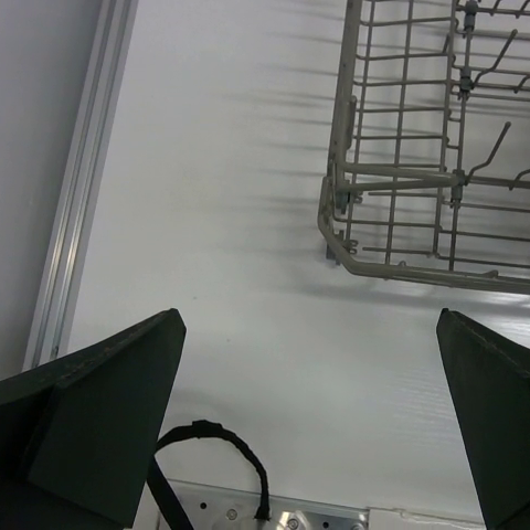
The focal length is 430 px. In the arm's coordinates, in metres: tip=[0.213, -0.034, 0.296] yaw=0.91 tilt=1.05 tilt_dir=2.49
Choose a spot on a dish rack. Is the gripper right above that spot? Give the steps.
Dish rack: at (516, 76)
Spot straight below the gripper: (324, 337)
Gap right in the image ≈ 0.212 m
Gap up in the image ≈ 0.276 m
Image right, in the arm's axes = (cos(yaw), sin(yaw)) = (cos(0.91), sin(0.91)) = (0.614, 0.790)
Image up, in the arm's axes = (-sin(yaw), cos(yaw)) = (-0.790, 0.614)
Move = gap right * image right + gap up * image up = 0.212 * (0.614, 0.790) + 0.276 * (-0.790, 0.614) = (-0.088, 0.337) m
New position = tip + move = (0.213, -0.034) + (-0.088, 0.337) = (0.125, 0.303) m
Distance to move = sqrt((-0.088)^2 + 0.337^2) = 0.348 m
Lined up (within 0.02 m)? 0.348 >= 0.02, so no
